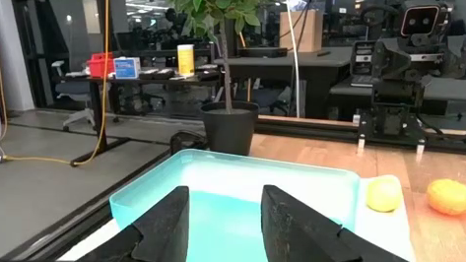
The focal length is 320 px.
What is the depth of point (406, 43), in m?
0.52
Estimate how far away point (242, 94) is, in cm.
269.2
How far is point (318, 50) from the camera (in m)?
1.25
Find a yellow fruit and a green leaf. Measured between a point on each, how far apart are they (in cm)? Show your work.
Yellow fruit: at (449, 195), depth ~ 41.2 cm
Green leaf: at (250, 18), depth ~ 58.8 cm
Offset across the image ~ 37.9 cm
Depth offset = 58.8 - 41.2 = 17.6 cm
Straight-line distance = sqrt(offset across the image**2 + depth offset**2) = sqrt(37.9**2 + 17.6**2) = 41.8 cm
